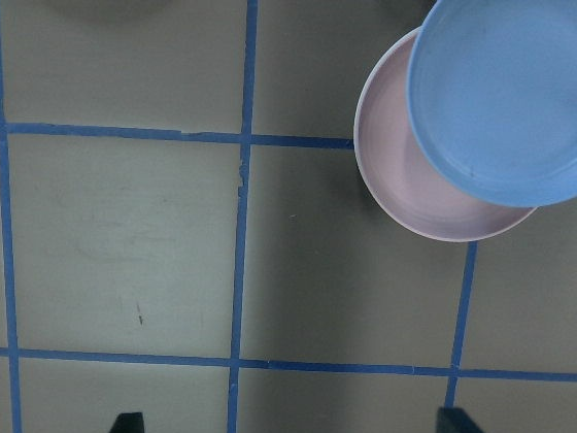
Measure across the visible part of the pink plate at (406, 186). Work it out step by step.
Actual size ~ 18.8 cm
Opposite edges: (370, 74), (477, 238)
Apparent size = sqrt((477 - 370)**2 + (238 - 74)**2) = 196 px
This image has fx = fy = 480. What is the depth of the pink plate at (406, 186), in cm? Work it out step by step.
Depth = focal length * actual size / apparent size = 480 * 18.8 / 196 = 46.0 cm
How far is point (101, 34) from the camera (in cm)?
45.7
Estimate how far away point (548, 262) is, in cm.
50.0
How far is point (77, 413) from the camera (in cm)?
54.1
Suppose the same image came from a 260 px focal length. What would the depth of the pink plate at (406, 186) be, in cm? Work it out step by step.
Depth = focal length * actual size / apparent size = 260 * 18.8 / 196 = 24.9 cm
